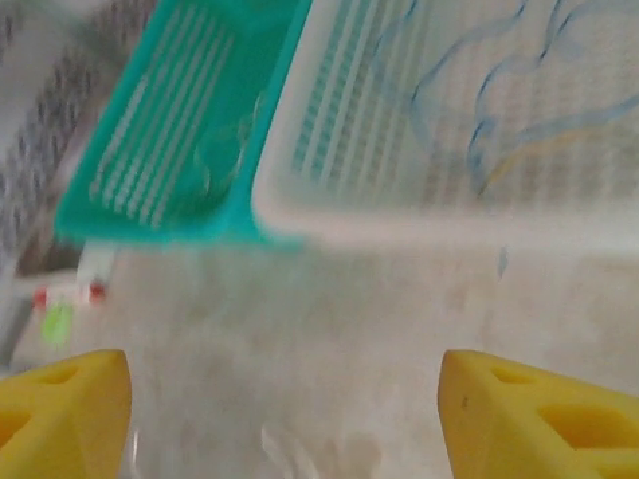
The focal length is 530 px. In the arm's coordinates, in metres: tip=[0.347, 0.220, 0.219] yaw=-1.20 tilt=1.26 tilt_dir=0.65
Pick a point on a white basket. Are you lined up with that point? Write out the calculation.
White basket: at (457, 218)
Going straight down, the gripper lands: below the picture
Gap right in the picture ~ 0.004 m
Gap up in the picture ~ 0.087 m
Picture right, in the arm's axes = (cos(yaw), sin(yaw)) = (cos(-1.20), sin(-1.20)) = (0.362, -0.932)
Picture up, in the arm's axes = (-sin(yaw), cos(yaw)) = (0.932, 0.362)
Move = gap right * picture right + gap up * picture up = 0.004 * (0.362, -0.932) + 0.087 * (0.932, 0.362) = (0.083, 0.028) m
Target = tip + move = (0.347, 0.220) + (0.083, 0.028) = (0.430, 0.248) m
Length of the move = sqrt(0.083**2 + 0.028**2) = 0.088 m
Lined up (within 0.02 m)? 0.088 >= 0.02, so no
